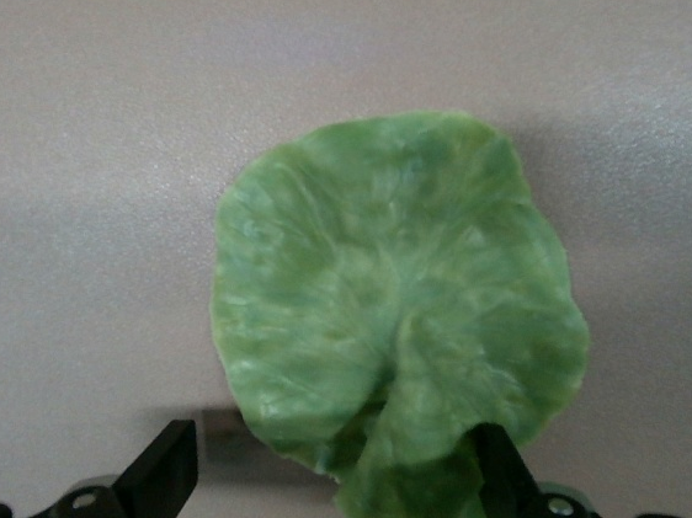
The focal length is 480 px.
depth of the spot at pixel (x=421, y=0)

12.6 centimetres

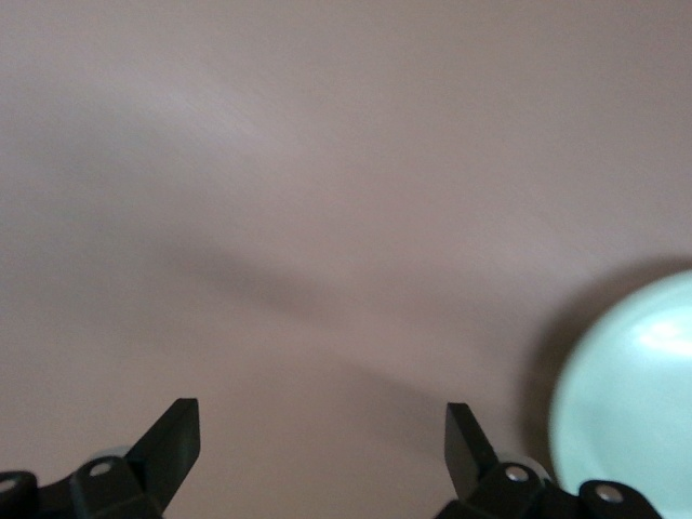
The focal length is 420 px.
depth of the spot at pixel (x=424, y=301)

27.6 centimetres

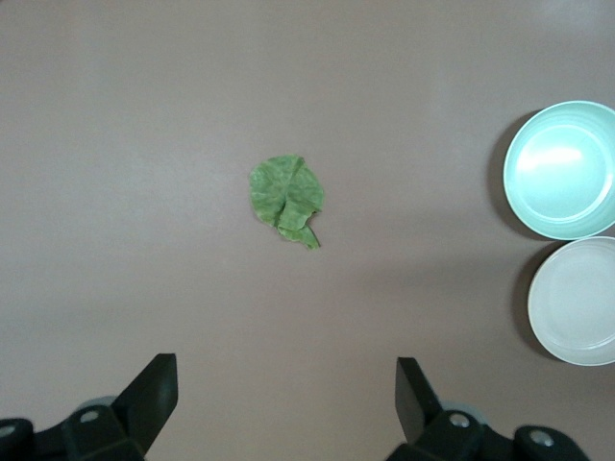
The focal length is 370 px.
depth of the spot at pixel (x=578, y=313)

56.4 centimetres

